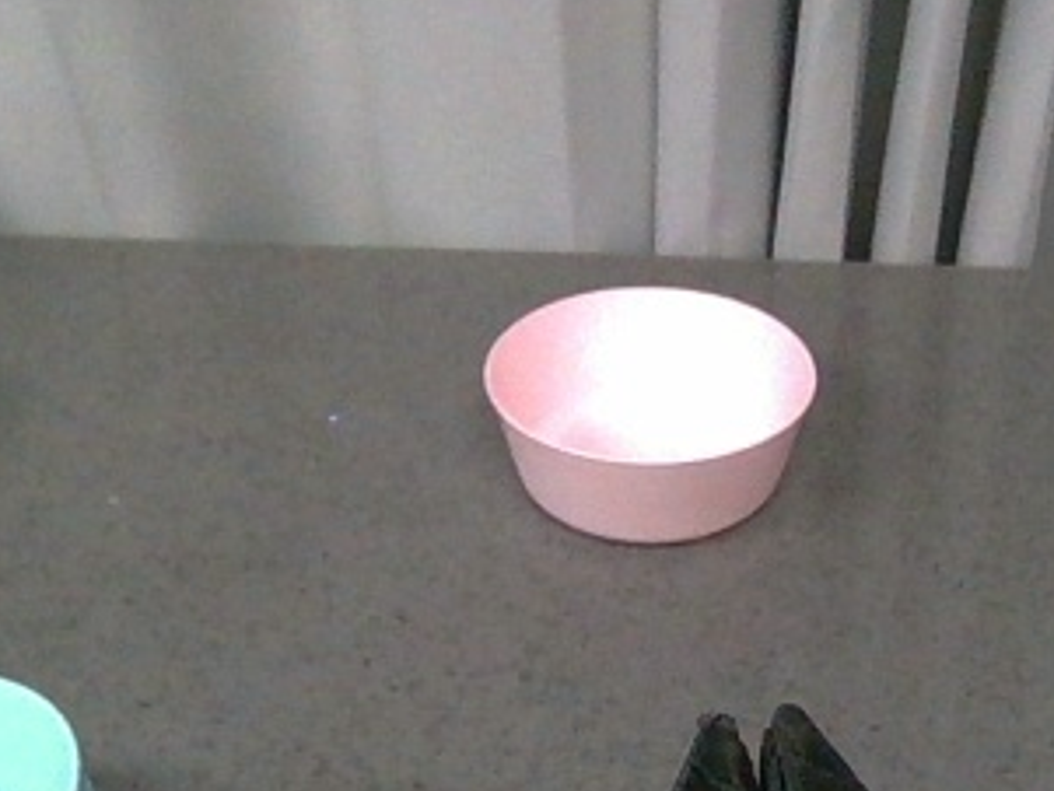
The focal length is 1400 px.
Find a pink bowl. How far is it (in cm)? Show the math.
Location: (649, 404)
Edge pixels: (498, 414), (803, 414)
Size in the image = 803 − 498 = 305 px
Actual size ≈ 11.3 cm
Depth = focal length × actual size / size in the image = 1400 × 11.3 / 305 = 51.9 cm
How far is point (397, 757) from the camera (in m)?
0.412
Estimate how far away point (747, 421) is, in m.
0.537
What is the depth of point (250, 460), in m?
0.543
